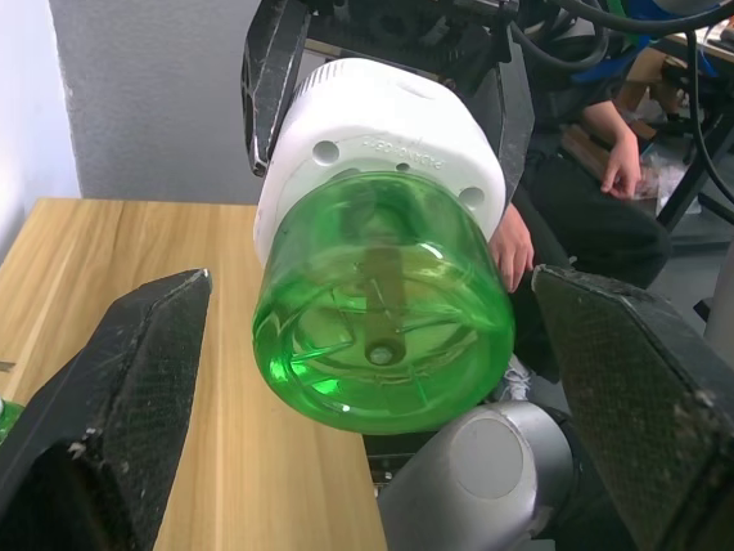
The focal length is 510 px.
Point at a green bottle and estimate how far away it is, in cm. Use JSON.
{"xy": [382, 322], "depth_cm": 9.0}
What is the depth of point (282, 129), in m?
0.118
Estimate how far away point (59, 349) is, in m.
0.373
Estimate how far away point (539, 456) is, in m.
0.356
